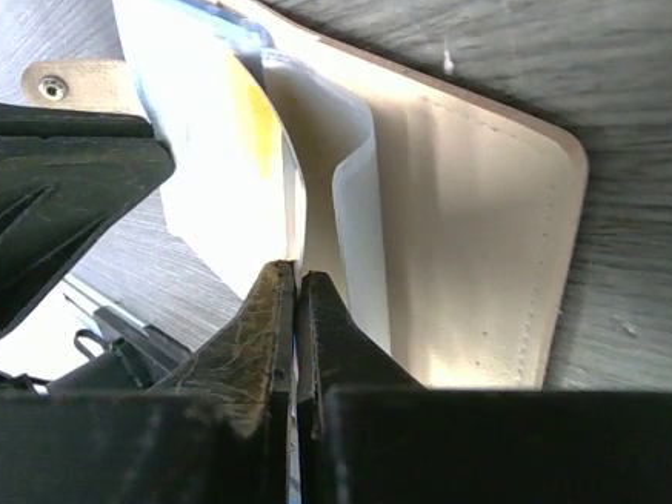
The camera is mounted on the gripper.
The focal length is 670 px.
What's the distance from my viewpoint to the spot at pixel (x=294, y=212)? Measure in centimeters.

The estimated depth of the spot at pixel (x=294, y=212) from the camera is 16.5 cm.

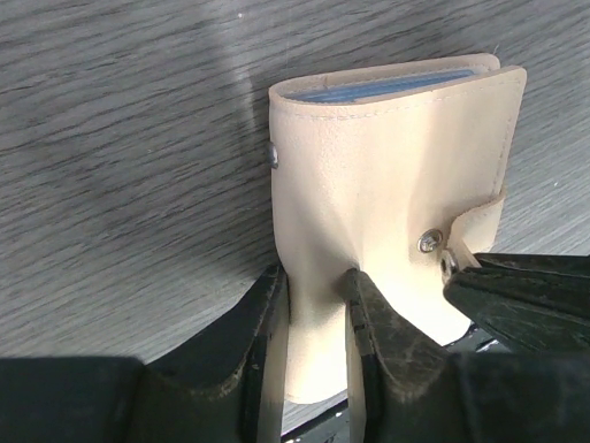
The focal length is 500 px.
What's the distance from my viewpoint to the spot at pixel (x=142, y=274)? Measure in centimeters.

The estimated depth of the spot at pixel (x=142, y=274) from the camera is 13.4 cm.

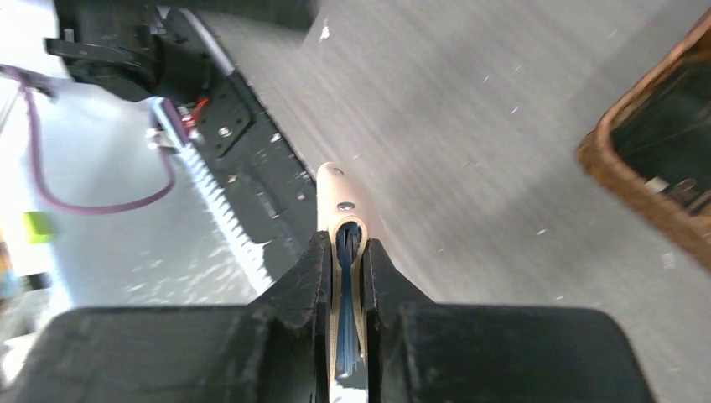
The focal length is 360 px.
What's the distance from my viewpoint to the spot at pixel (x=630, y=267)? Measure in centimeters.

The estimated depth of the spot at pixel (x=630, y=267) from the camera is 24.4 cm.

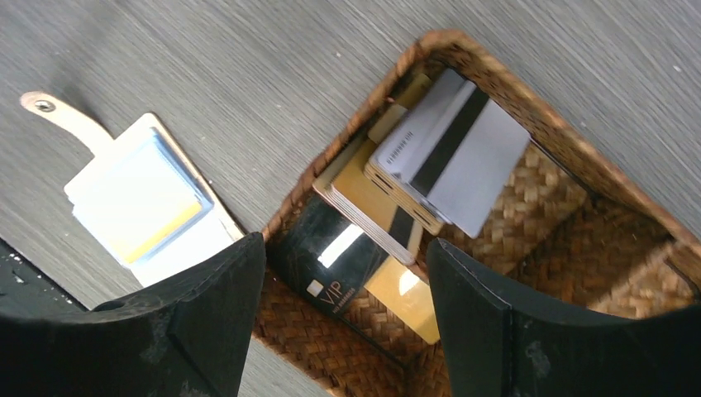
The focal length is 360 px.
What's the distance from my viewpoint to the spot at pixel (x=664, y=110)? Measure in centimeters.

The estimated depth of the spot at pixel (x=664, y=110) from the camera is 22.1 cm.

